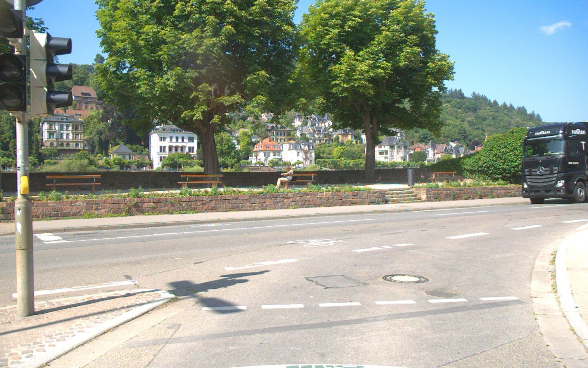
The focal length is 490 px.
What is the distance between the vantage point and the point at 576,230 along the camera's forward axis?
43.4 ft

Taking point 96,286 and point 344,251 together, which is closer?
point 96,286

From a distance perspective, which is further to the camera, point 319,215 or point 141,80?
point 141,80

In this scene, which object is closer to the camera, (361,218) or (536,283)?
(536,283)

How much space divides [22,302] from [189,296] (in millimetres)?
2027

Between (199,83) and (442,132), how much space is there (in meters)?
16.4

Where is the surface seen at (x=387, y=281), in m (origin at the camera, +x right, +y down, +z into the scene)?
(1.29, 1.40, 7.21)

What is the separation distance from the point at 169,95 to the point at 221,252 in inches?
670

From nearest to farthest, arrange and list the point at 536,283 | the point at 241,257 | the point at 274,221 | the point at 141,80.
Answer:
the point at 536,283 → the point at 241,257 → the point at 274,221 → the point at 141,80

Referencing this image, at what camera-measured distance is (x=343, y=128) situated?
129 feet

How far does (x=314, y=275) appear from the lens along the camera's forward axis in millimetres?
7643

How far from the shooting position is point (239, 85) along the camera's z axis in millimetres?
27349

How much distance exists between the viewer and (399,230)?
1332cm

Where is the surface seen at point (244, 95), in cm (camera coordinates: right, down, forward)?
(-284, -424, 2580)

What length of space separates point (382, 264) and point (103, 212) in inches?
510

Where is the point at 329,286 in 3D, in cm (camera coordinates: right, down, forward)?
(42, 140, 686)

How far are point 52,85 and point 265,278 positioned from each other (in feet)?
12.8

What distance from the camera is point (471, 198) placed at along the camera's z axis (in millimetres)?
29223

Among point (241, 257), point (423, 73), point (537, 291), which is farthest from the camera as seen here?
point (423, 73)

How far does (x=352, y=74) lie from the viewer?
2956 centimetres

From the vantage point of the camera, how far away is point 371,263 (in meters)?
8.68

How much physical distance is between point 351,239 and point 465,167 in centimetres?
2496

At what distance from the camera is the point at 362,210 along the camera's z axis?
21.2 m
